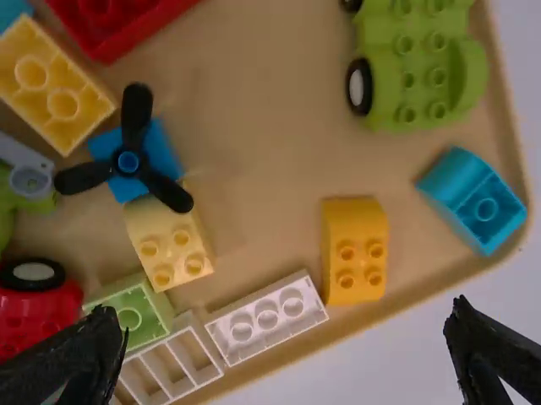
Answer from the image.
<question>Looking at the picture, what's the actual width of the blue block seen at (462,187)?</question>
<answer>36 millimetres</answer>
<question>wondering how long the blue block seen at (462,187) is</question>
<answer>58 millimetres</answer>
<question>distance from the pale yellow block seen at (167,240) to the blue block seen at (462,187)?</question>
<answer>159 millimetres</answer>
